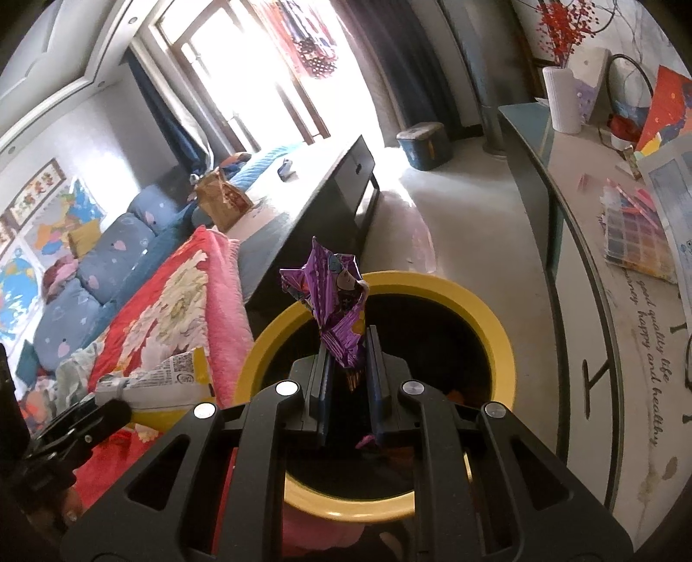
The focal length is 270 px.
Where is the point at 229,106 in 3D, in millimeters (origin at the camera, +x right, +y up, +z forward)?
(-1203, 1741, 2154)

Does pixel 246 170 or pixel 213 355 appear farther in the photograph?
pixel 246 170

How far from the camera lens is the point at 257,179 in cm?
151.6

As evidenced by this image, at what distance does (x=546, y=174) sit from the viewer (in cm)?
41.9

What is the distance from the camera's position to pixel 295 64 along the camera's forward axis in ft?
6.54

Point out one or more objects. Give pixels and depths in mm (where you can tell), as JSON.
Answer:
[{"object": "cluttered glass-topped side table", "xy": [627, 329]}, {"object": "crumpled purple wrapper", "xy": [333, 298], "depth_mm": 109}, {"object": "dark low table", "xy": [312, 202], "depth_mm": 855}, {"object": "blue box", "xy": [426, 144], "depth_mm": 1419}]

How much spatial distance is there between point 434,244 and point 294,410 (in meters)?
1.08

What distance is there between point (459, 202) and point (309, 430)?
51.50 inches

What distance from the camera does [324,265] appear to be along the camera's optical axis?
113 mm

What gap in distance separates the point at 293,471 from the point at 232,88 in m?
2.95

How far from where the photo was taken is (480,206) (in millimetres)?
1098

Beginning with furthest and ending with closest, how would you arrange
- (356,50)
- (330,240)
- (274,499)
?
(356,50) > (330,240) > (274,499)

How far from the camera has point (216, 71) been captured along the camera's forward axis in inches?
73.06

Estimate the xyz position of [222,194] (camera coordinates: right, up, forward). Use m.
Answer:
(-0.521, 0.340, 1.004)

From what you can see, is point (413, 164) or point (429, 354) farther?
point (413, 164)

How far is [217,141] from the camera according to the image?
2300 mm

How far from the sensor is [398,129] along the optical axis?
5.533 ft

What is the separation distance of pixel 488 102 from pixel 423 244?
989 mm
